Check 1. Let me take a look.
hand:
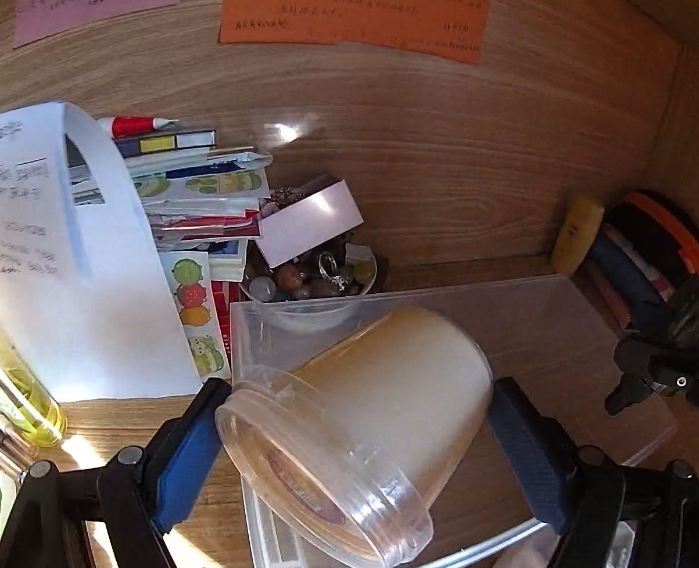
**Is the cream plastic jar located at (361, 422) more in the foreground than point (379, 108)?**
Yes

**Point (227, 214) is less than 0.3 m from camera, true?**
Yes

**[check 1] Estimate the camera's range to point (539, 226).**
Approximately 0.388 m

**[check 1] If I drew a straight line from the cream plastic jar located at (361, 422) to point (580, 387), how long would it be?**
Approximately 0.272 m

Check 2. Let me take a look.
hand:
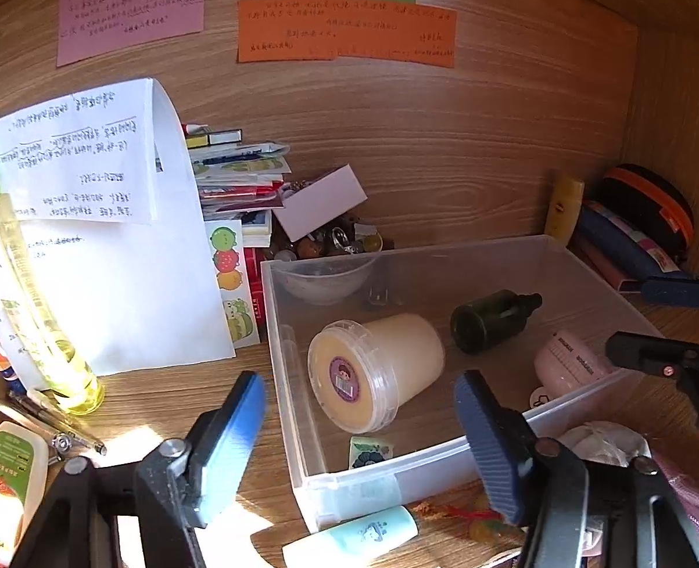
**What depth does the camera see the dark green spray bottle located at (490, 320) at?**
Approximately 0.259 m

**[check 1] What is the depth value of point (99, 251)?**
Approximately 0.144 m

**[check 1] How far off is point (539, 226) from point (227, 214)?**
Approximately 0.365 m

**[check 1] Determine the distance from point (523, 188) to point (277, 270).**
Approximately 0.275 m

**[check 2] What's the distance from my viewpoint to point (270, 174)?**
Approximately 0.225 m

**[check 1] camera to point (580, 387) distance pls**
Approximately 0.252 m

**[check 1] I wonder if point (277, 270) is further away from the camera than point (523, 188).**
No

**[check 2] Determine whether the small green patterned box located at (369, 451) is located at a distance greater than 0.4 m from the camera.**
No

